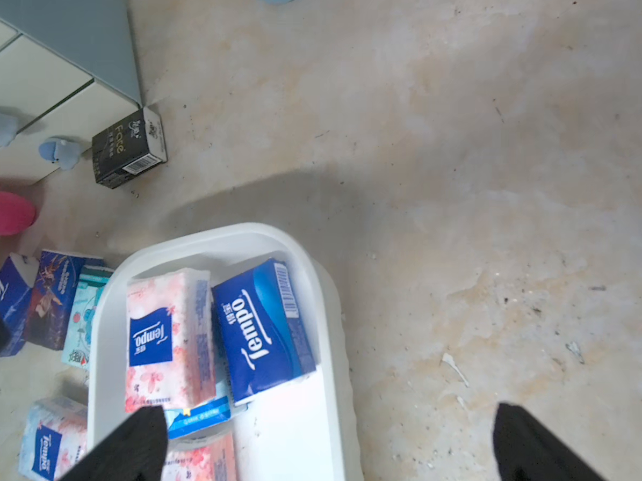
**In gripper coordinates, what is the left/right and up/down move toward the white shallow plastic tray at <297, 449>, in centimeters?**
1.2 centimeters left, then 14.4 centimeters down

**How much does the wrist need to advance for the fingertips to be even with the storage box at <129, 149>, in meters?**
0.244 meters

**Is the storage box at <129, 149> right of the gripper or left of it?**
left

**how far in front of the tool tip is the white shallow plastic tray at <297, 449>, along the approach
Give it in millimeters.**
88 millimeters

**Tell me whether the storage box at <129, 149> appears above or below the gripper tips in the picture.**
above

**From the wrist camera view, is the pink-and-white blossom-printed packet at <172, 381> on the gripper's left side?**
yep

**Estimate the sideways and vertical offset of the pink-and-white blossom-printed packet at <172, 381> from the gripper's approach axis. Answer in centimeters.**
8.3 centimeters left, then 8.1 centimeters down

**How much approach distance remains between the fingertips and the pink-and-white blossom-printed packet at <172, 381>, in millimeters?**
84 millimeters

